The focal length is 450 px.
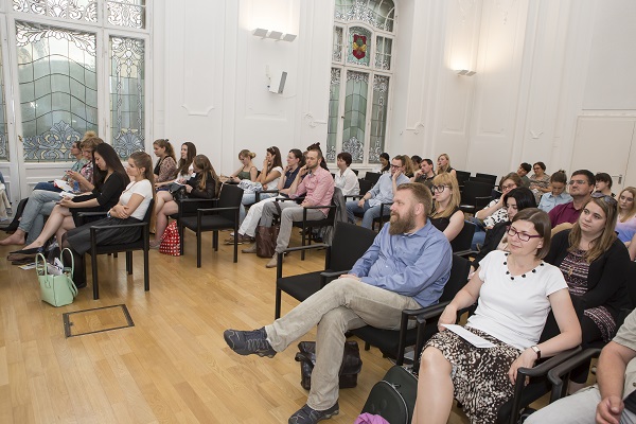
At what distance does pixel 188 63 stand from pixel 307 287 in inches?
204

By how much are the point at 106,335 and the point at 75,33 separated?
5.06m

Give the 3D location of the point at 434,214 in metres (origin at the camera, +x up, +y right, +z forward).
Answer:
(-0.02, 1.01, 3.94)

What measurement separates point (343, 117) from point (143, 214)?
19.1 feet

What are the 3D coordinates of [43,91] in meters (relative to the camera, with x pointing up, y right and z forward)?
(1.69, -3.85, 6.37)

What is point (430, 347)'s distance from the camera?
2.11 meters

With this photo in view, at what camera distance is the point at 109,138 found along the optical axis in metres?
6.82

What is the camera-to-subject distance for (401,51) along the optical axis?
9.38m

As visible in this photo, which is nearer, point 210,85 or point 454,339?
point 454,339

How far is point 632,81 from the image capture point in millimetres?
7508

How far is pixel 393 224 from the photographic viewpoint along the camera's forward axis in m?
2.73

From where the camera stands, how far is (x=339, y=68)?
8.96 meters

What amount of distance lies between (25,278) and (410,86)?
753 centimetres

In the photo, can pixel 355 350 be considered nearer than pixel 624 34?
Yes

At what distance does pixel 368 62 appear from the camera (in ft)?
30.5

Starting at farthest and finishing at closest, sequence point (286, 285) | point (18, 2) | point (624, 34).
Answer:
point (624, 34), point (18, 2), point (286, 285)

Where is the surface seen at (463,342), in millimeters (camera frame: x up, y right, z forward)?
(-612, 681, 2119)

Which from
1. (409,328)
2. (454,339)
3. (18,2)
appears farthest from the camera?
(18,2)

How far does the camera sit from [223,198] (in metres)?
5.19

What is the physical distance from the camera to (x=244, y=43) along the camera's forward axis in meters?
7.36

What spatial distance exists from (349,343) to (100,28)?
20.1 feet

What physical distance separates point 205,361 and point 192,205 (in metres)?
2.80

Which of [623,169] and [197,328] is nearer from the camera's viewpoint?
[197,328]
